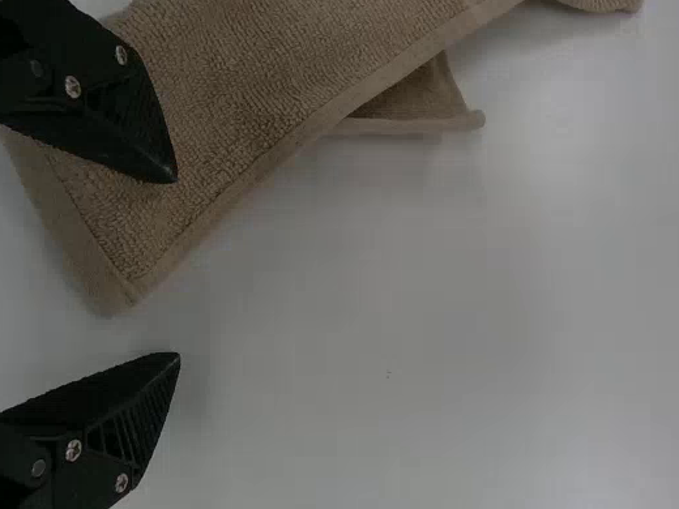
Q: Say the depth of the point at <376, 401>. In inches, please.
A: The point at <376, 401> sits about 8.0 inches away.
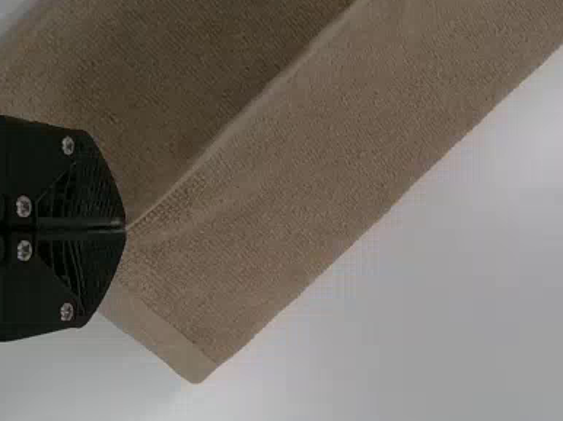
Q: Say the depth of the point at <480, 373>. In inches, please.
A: The point at <480, 373> sits about 15.9 inches away.
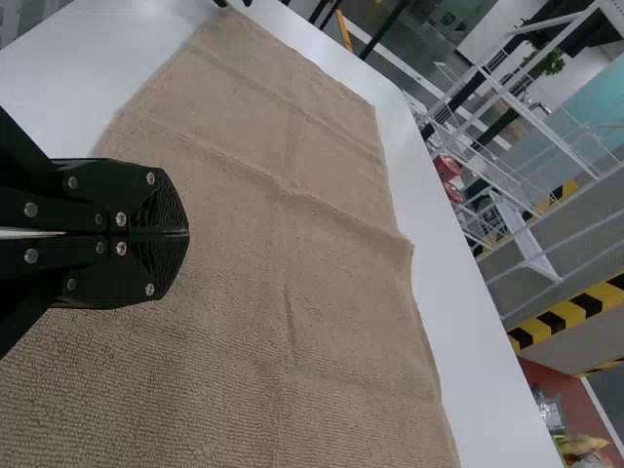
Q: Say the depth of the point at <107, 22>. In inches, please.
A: The point at <107, 22> sits about 16.0 inches away.
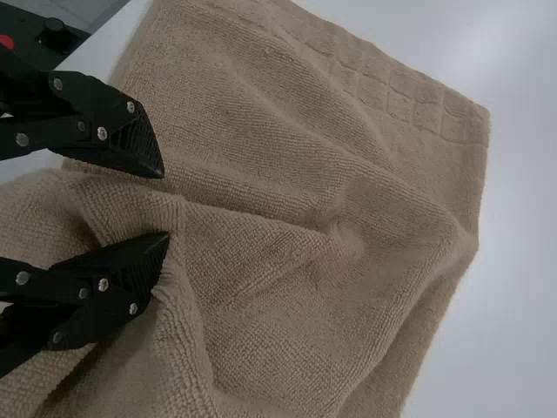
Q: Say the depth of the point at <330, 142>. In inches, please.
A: The point at <330, 142> sits about 9.6 inches away.
